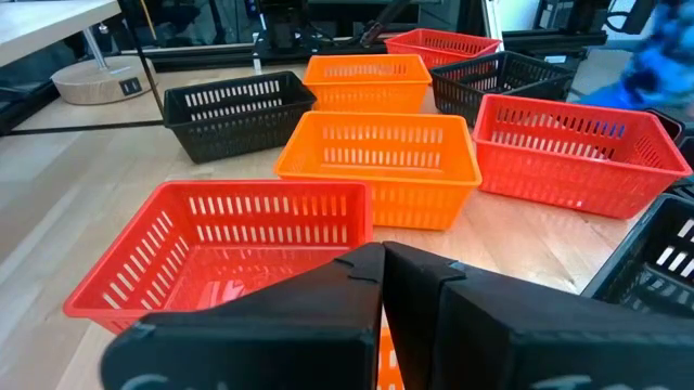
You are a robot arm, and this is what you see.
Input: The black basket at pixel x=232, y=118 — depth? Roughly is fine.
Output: 0.36 m
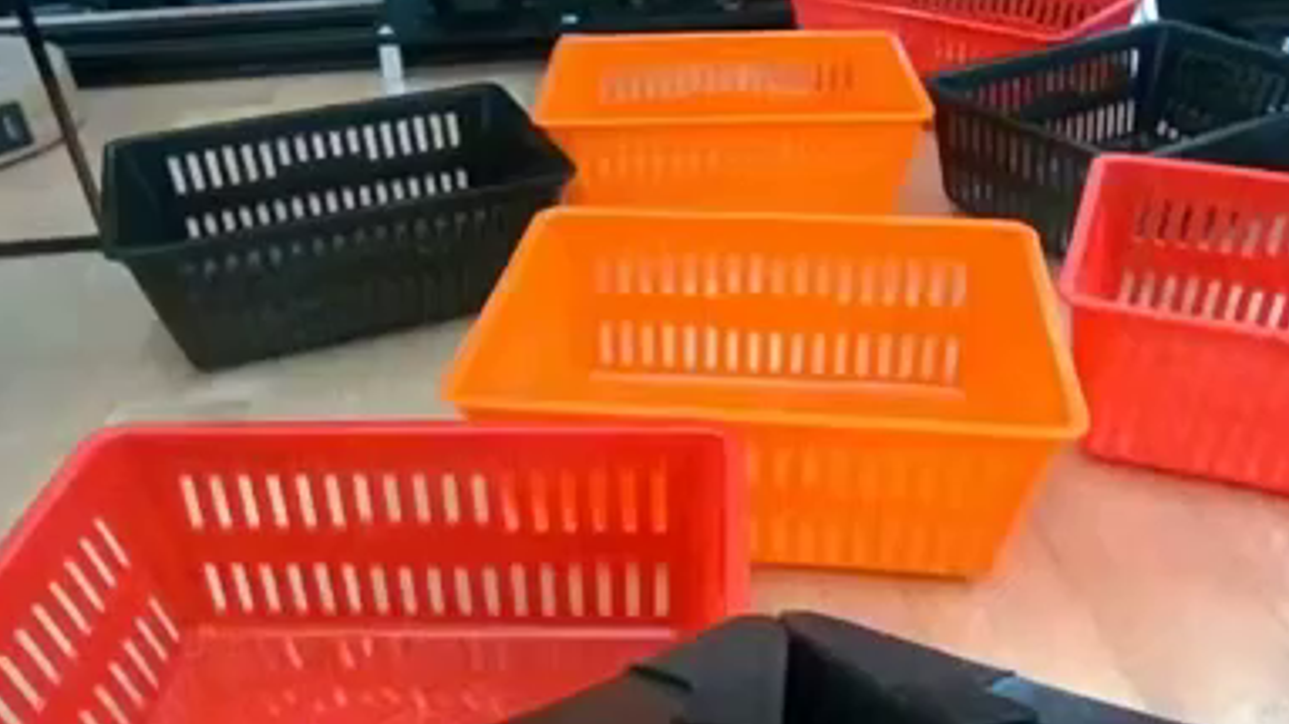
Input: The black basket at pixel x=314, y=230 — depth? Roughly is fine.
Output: 0.36 m
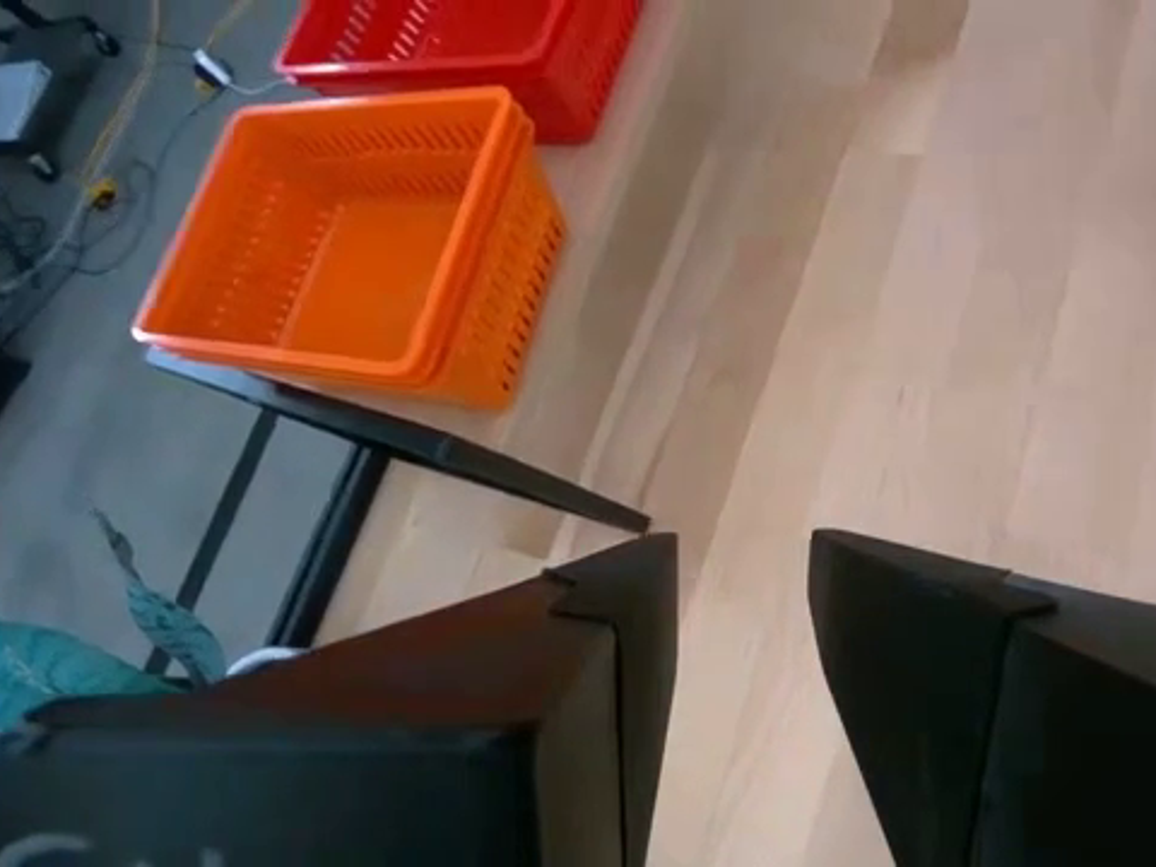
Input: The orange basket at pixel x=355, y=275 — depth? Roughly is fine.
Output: 0.35 m
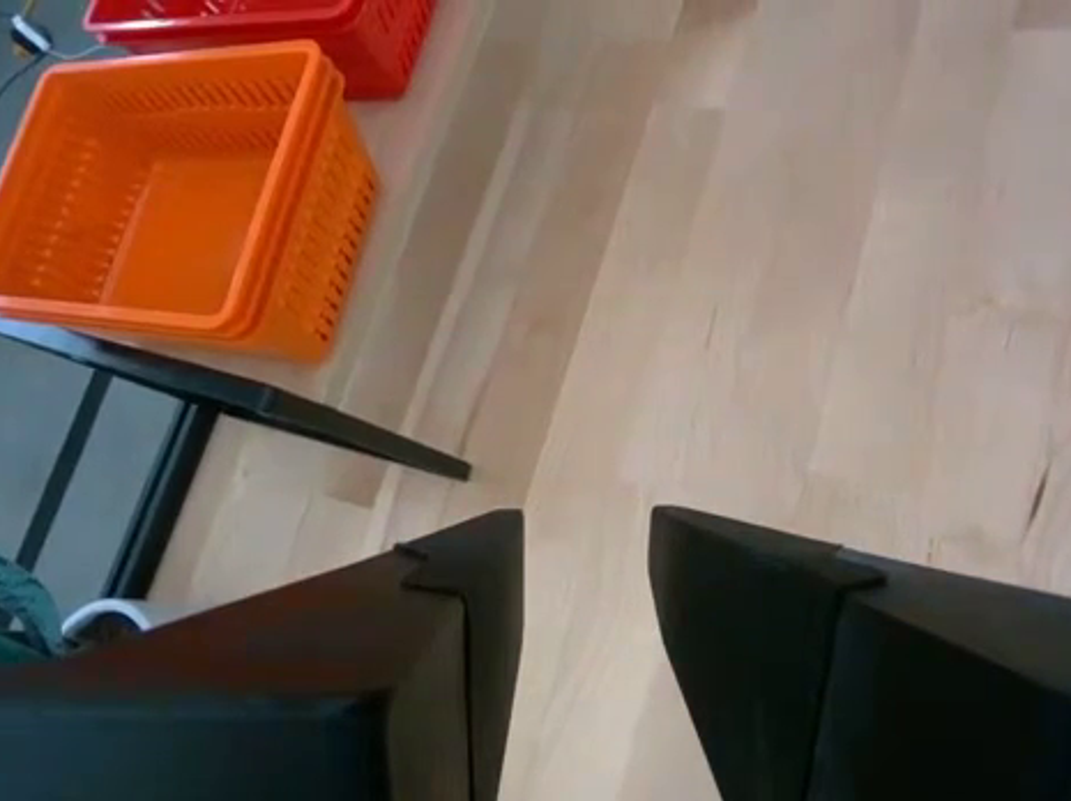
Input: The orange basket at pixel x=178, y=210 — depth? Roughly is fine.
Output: 0.34 m
